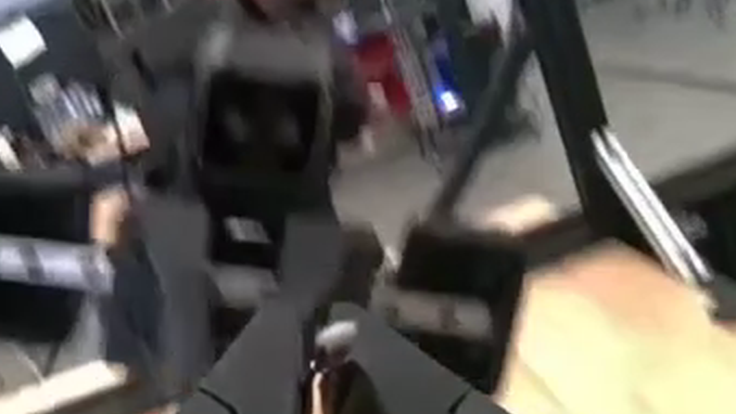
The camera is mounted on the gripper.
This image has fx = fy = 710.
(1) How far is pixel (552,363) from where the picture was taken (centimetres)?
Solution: approximately 58.2 centimetres
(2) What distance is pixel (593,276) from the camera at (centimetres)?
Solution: approximately 69.6 centimetres
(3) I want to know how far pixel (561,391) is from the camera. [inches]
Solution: approximately 21.5 inches
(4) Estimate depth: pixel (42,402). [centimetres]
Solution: approximately 78.5 centimetres
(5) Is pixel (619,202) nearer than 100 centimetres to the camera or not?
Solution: yep
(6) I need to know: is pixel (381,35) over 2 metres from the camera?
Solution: yep
